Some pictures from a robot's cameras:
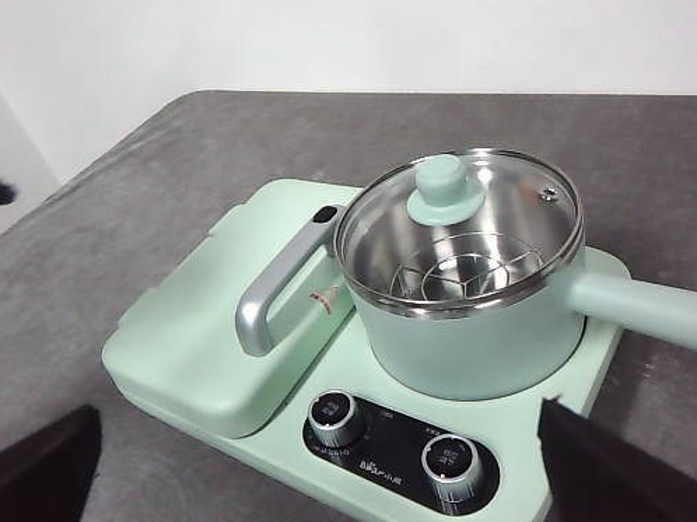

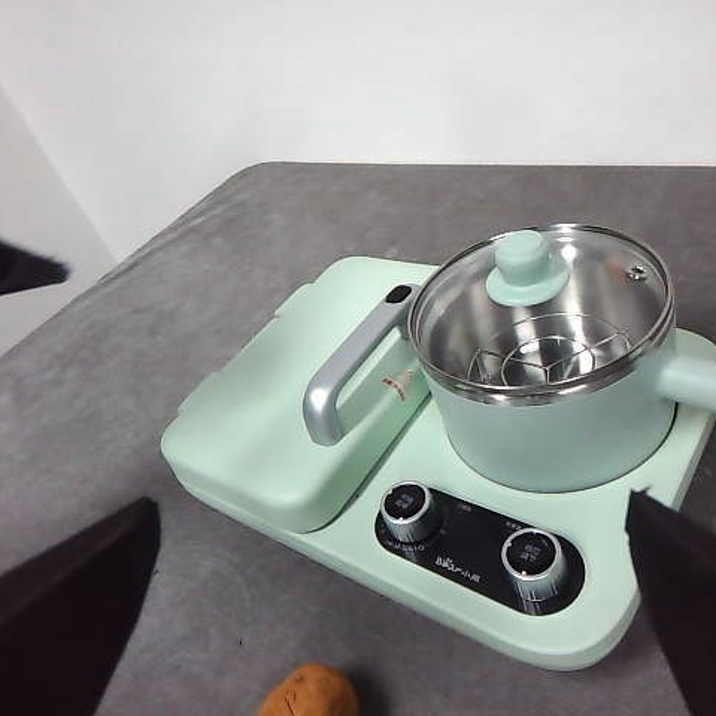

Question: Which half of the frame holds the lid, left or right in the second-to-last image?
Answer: right

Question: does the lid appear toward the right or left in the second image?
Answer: right

